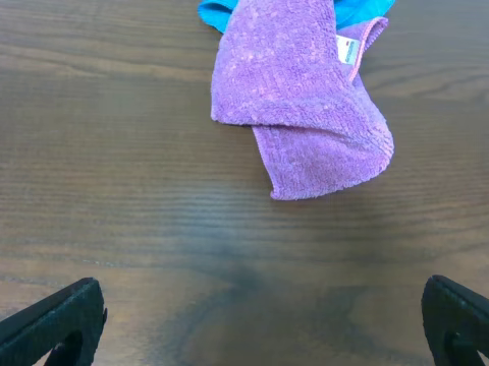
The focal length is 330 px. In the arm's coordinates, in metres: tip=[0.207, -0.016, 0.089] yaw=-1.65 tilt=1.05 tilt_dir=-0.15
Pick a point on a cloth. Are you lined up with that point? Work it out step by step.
Cloth: at (336, 146)
Where the gripper would land, going straight down: (235, 355)
Gap right in the image ≈ 0.060 m
Gap up in the image ≈ 0.123 m
Image right, in the arm's axes = (cos(yaw), sin(yaw)) = (cos(-1.65), sin(-1.65)) = (-0.079, -0.997)
Image up, in the arm's axes = (-sin(yaw), cos(yaw)) = (0.997, -0.079)
Move = gap right · image right + gap up · image up = 0.060 · (-0.079, -0.997) + 0.123 · (0.997, -0.079) = (0.118, -0.070) m
New position = tip + move = (0.207, -0.016) + (0.118, -0.070) = (0.325, -0.086) m
Length of the move = √(0.118² + (-0.070)²) = 0.137 m
Lined up (within 0.02 m)? 0.137 ≥ 0.02, so no
